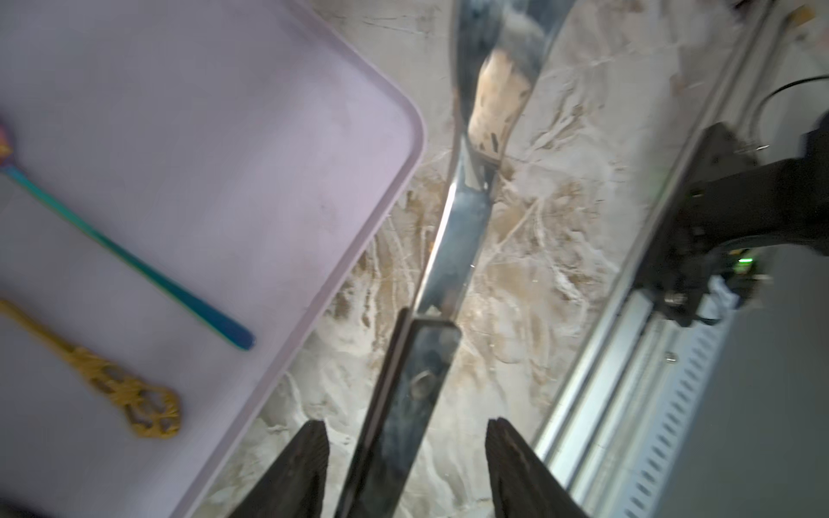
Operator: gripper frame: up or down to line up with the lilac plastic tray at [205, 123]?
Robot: Up
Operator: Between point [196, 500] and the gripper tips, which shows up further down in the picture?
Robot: Point [196, 500]
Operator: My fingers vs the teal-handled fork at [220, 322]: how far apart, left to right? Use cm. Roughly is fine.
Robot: Left: 11 cm
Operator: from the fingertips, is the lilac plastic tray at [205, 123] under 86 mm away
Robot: No
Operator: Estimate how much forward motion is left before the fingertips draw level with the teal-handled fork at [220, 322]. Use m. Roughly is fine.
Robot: About 0.08 m
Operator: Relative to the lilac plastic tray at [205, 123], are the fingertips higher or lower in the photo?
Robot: Lower
